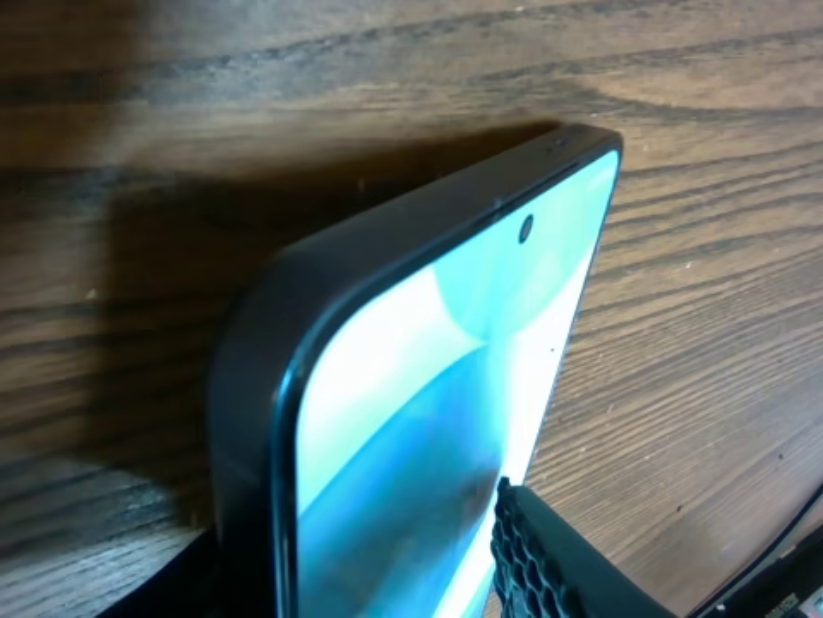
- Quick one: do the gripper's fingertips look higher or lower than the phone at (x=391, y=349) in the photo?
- Lower.
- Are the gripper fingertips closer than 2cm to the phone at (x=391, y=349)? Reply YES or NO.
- NO.
